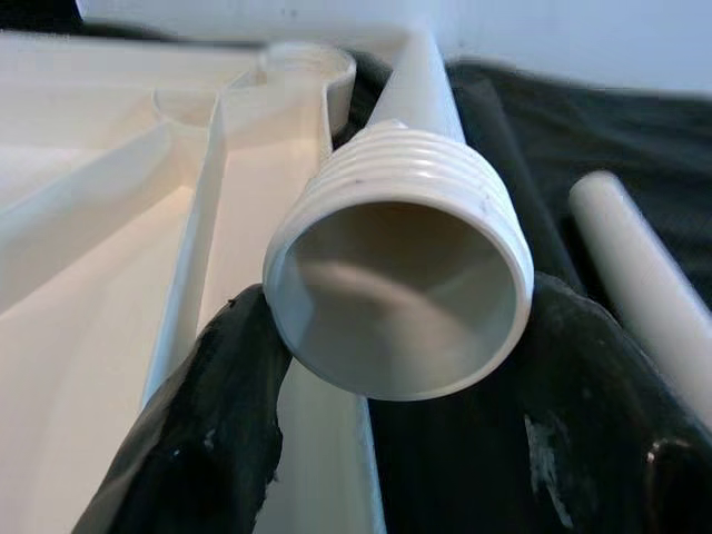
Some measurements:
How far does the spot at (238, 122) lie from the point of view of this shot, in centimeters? 20.9
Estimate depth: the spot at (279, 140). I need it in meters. 0.213
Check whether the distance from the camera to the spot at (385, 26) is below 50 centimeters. Yes.
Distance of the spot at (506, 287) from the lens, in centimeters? 7.6
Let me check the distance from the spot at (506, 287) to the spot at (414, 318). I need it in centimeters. 2.3
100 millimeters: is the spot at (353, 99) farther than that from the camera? Yes.
